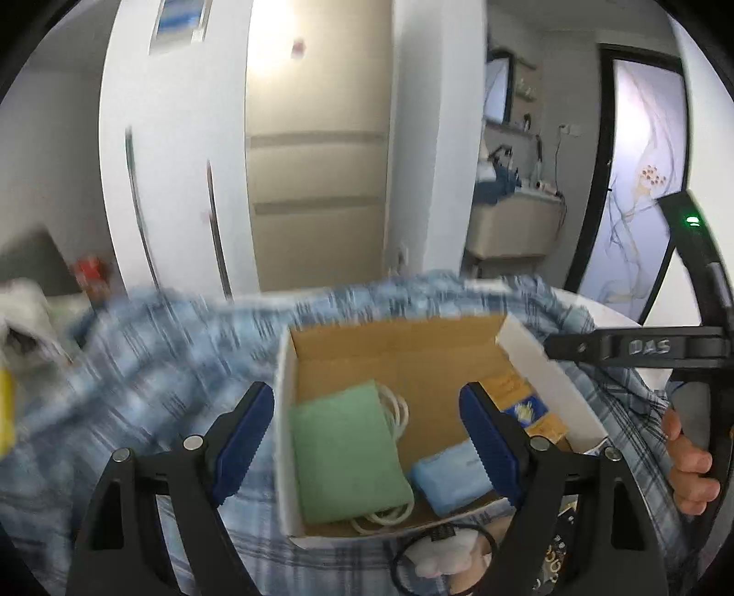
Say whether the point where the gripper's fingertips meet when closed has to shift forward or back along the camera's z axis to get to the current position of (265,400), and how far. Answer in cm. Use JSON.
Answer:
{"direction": "back", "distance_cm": 3.2}

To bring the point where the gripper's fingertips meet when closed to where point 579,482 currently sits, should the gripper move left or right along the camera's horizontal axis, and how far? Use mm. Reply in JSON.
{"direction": "right", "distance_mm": 58}

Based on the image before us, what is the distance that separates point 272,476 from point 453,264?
1418 mm

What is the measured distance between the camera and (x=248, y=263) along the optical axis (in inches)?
59.05

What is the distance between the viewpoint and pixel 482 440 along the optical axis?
0.269 feet

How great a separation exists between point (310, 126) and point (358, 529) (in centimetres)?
103.9

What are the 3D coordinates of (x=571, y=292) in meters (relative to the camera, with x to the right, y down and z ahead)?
(1.530, -0.128, 1.709)

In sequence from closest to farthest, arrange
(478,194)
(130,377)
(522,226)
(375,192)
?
(130,377) → (375,192) → (478,194) → (522,226)

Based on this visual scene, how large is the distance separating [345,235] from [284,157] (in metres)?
0.388

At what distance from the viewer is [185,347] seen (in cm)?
26.6

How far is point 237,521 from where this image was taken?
133mm

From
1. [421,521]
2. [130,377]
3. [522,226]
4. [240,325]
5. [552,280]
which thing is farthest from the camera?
[552,280]

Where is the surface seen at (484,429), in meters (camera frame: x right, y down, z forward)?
(0.039, 0.040, 0.082)

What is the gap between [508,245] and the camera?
1475 millimetres

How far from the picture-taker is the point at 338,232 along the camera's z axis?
3.491 feet

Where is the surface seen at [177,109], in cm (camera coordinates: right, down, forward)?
(-95.4, -100.5, 90.2)

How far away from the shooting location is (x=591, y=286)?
153.7 centimetres

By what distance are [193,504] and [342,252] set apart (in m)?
1.107

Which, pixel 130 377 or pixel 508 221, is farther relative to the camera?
pixel 508 221

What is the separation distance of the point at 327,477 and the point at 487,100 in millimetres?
2301

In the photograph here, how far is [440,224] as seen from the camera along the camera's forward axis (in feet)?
4.203

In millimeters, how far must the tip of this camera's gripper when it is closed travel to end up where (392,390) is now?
124

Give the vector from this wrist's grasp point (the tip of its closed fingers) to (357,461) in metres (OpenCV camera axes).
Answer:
(-0.006, 0.064, 0.034)

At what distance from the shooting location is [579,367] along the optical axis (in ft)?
0.847

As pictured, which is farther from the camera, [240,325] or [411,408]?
[240,325]

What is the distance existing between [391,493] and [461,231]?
137.4 cm

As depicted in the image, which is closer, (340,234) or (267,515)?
(267,515)
